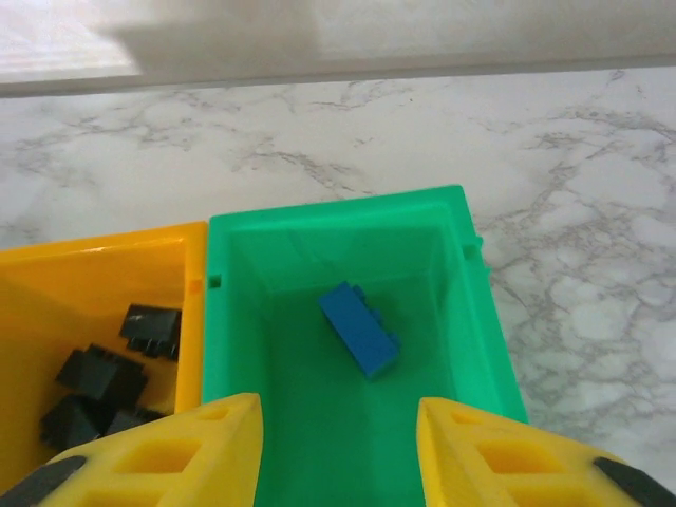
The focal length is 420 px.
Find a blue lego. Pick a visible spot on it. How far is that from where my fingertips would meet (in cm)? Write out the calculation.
Where the fingertips would meet: at (340, 417), depth ≈ 9.3 cm
Blue lego: at (374, 348), depth ≈ 20.8 cm
Ahead = object depth - fingertip depth = 20.8 - 9.3 = 11.5 cm
Right of the fingertips ≈ 1.8 cm
Down from the fingertips ≈ 0.9 cm
Distance = sqrt(ahead^2 + right^2 + down^2) = sqrt(11.5^2 + 1.8^2 + 0.9^2) = 11.7 cm
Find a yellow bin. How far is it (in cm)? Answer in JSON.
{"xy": [69, 290], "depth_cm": 22.9}
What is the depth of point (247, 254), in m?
0.211
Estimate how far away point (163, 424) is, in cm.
7.6
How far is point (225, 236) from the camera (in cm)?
19.3
